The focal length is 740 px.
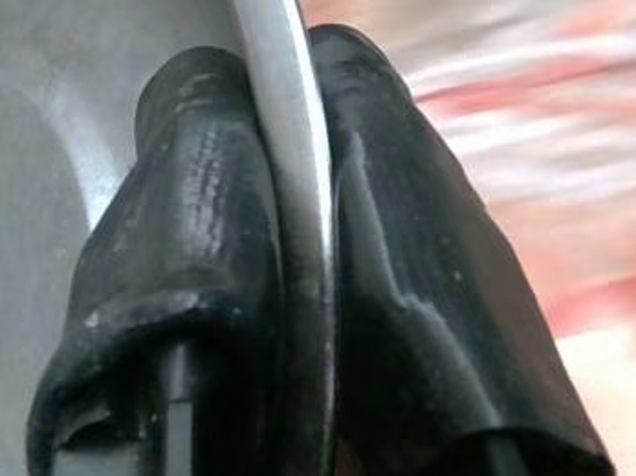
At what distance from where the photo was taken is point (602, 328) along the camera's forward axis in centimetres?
20.7

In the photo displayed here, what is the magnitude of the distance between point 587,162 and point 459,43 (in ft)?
0.407

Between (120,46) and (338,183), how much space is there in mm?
65

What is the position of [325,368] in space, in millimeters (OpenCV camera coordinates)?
(1, 11, 64)

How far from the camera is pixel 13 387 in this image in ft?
0.392

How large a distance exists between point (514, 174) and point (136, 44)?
0.186 m

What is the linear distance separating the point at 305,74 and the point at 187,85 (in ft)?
0.042

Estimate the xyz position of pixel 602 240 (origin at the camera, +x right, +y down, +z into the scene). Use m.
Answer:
(0.085, 0.000, 0.231)

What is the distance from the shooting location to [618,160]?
0.839 ft

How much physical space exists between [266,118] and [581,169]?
213 millimetres

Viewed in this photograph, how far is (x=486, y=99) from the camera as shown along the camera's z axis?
0.314 m

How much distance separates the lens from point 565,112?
28.6 cm

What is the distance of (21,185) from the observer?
12.4cm

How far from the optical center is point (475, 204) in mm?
66

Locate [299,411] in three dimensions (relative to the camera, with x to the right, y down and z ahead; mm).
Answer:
(-2, 15, 65)

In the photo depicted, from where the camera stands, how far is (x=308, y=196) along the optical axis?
2.55 inches

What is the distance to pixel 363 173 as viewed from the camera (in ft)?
0.208

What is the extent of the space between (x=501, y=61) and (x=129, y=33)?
0.823ft
